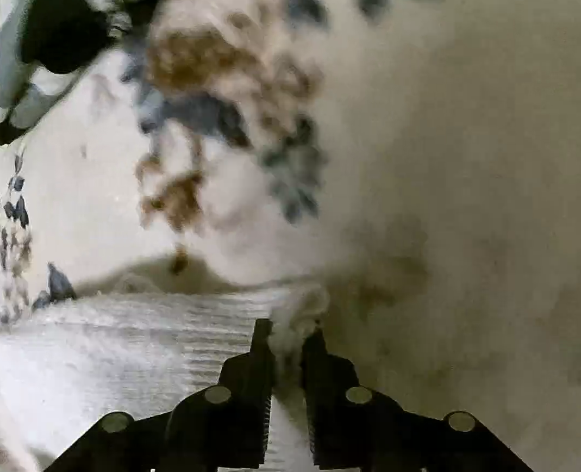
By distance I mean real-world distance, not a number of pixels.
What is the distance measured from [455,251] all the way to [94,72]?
0.252m

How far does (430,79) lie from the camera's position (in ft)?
0.368

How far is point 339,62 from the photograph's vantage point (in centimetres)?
12.6

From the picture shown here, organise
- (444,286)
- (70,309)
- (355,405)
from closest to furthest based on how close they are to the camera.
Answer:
(355,405), (444,286), (70,309)

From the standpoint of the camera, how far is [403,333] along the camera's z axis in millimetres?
121

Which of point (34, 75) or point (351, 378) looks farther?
point (34, 75)

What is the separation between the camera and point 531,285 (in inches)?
3.97

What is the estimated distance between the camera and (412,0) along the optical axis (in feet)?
0.363

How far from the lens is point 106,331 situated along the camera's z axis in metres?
0.160

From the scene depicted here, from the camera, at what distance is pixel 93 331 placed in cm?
16.4

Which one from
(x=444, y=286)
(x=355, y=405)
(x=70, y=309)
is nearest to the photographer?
(x=355, y=405)

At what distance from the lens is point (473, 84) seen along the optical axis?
10.6 centimetres

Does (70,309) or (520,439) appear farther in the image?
(70,309)

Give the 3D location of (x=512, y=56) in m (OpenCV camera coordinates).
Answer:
(0.089, -0.072, 0.097)

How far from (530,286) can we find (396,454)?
8.3 centimetres

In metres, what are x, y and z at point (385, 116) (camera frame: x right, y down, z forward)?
(0.037, -0.046, 0.120)

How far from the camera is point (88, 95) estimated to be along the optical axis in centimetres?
19.6

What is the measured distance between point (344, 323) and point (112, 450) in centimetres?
9.6

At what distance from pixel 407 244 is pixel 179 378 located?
11.6cm

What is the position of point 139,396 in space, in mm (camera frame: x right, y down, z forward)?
(-78, 83, 148)

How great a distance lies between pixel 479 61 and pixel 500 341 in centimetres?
10.9

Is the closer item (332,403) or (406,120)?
(332,403)

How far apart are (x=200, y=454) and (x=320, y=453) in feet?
0.094
